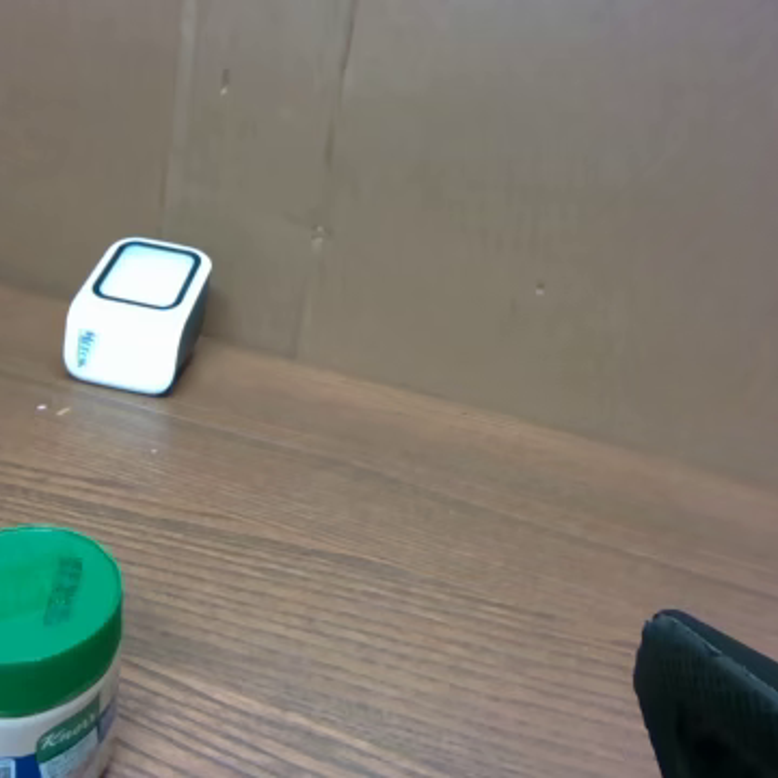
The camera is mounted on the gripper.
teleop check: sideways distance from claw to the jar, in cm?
Left 9.2 centimetres.

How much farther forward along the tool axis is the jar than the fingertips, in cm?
11.5 centimetres.

